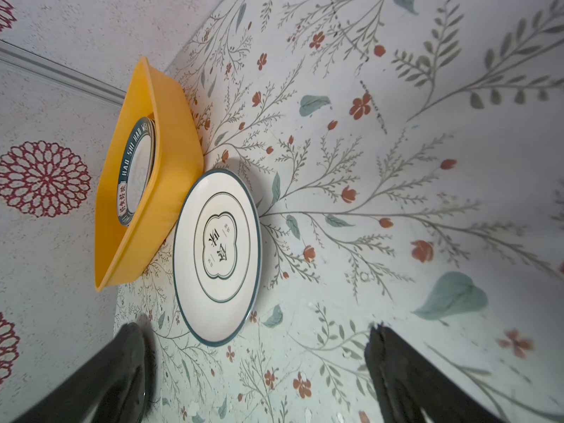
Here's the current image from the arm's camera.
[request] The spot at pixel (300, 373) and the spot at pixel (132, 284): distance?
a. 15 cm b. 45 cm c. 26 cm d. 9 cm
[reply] b
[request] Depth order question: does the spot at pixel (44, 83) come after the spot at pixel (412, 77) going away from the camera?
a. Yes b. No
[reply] a
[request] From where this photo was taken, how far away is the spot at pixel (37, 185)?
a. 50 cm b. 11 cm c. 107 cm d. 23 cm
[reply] a
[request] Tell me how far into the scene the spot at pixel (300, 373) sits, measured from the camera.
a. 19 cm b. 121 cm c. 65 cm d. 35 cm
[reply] a
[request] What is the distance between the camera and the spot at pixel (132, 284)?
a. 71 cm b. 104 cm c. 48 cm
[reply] c
